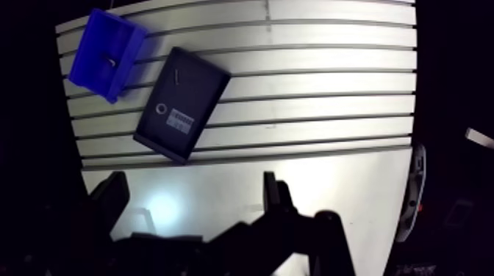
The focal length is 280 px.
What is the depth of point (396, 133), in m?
0.58
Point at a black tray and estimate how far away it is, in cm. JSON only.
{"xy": [192, 81], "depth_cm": 53.7}
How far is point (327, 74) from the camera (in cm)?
53.5
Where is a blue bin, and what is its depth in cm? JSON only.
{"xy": [112, 40], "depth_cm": 50.7}
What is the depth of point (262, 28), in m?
0.51
